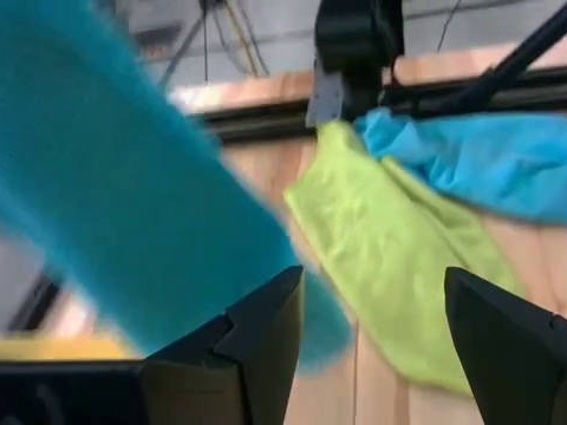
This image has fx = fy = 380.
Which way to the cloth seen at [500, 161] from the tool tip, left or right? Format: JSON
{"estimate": "right"}
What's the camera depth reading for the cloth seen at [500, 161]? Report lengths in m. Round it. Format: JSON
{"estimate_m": 0.43}
